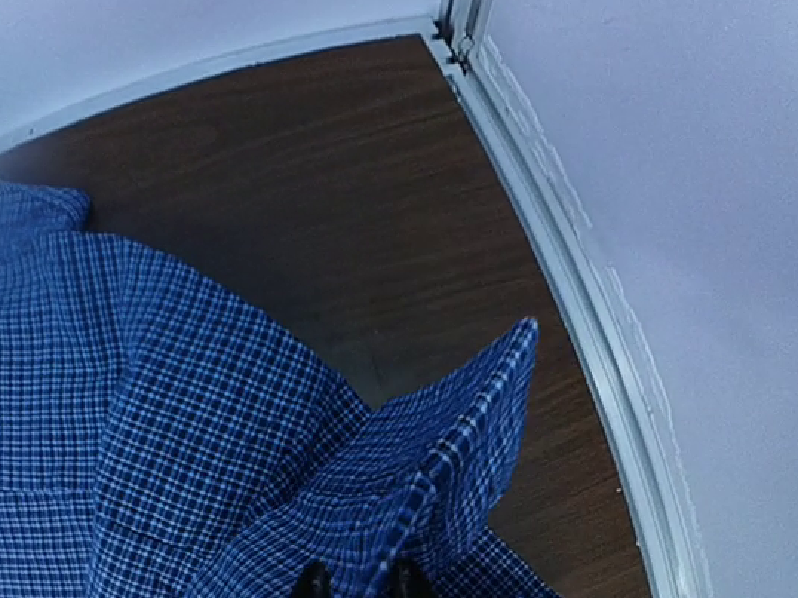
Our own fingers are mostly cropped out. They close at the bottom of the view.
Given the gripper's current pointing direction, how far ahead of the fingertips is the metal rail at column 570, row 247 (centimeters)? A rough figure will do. The metal rail at column 570, row 247 is 24 centimeters ahead.
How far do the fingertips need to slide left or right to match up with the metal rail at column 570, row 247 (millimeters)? From here, 139 millimeters right.
